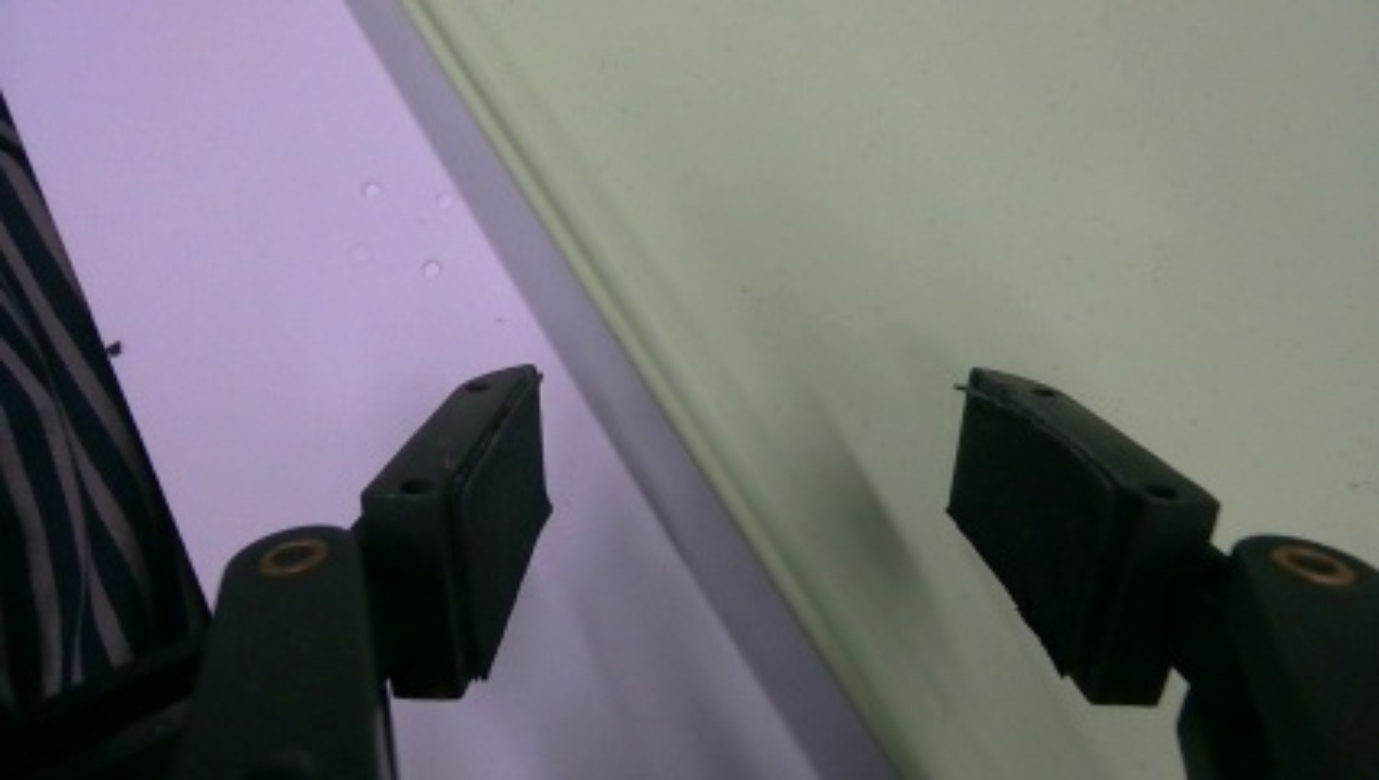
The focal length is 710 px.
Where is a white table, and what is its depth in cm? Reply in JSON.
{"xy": [245, 196], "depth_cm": 13.9}
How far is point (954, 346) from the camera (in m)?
0.134
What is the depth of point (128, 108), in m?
0.143
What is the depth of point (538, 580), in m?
0.121
